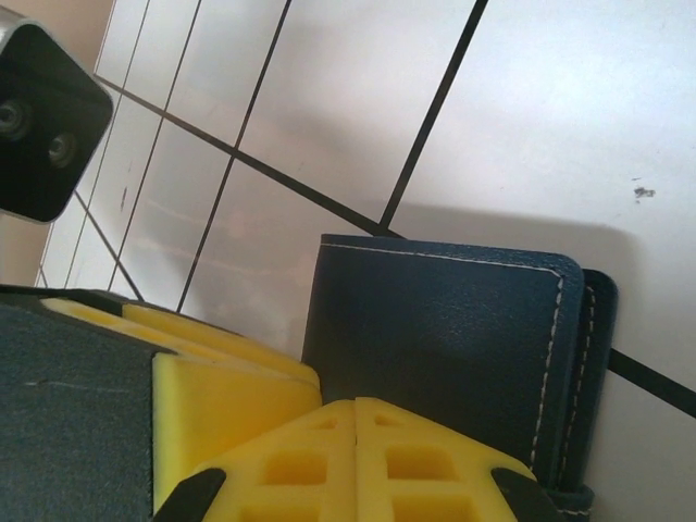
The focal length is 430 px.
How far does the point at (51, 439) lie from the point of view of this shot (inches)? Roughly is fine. 3 in.
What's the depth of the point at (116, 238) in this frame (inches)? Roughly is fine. 11 in.
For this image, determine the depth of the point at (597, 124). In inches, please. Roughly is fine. 4 in.
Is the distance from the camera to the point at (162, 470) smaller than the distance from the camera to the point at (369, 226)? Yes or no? Yes.
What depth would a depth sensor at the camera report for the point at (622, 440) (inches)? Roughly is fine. 3 in.
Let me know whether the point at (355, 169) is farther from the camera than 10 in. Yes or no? No.
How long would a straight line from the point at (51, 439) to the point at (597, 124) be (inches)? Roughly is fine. 5 in.
